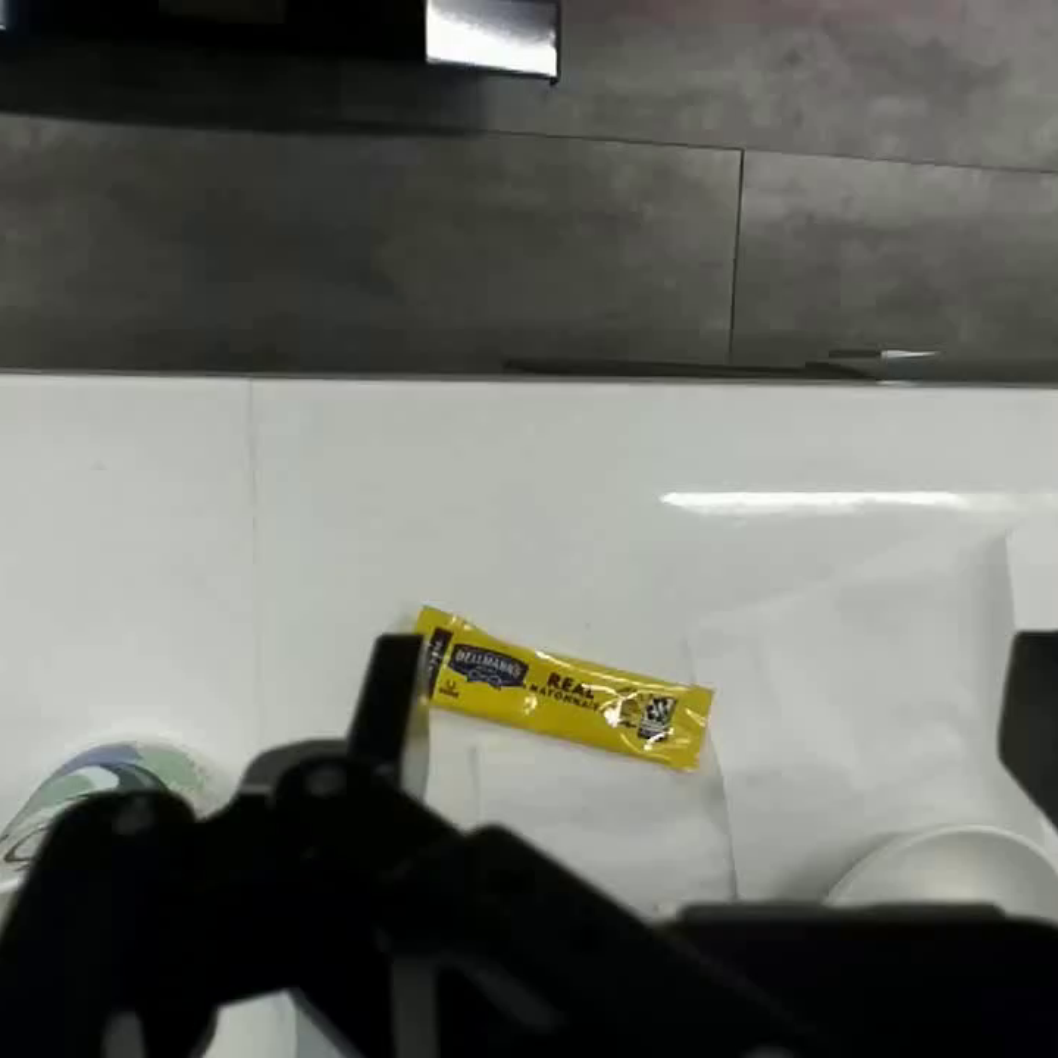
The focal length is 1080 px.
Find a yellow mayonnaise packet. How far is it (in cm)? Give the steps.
Location: (573, 700)
Edges: (545, 733), (567, 657)
Span in pixels = sqrt((567 - 545)^2 + (733 - 657)^2) = 79 px
Real span: about 2.6 cm
Distance from the camera = focal length * real span / span in pixels = 1080 * 2.6 / 79 = 35.5 cm
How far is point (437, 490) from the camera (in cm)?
33.3
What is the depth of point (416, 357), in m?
1.178
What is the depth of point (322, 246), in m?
1.137
